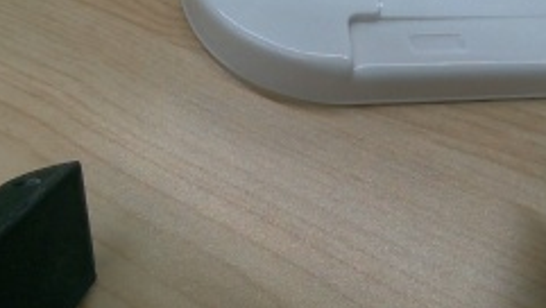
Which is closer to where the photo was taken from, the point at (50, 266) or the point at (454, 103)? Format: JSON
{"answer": "point at (50, 266)"}
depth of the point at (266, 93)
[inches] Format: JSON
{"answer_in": 4.5}
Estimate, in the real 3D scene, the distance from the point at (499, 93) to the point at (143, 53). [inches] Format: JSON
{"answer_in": 3.3}
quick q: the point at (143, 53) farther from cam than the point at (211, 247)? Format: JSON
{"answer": true}
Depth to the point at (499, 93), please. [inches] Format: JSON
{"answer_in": 4.3}
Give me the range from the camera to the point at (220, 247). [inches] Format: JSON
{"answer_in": 3.9}
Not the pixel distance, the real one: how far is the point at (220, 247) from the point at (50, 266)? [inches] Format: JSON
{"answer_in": 1.4}
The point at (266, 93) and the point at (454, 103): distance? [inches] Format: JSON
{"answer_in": 1.7}
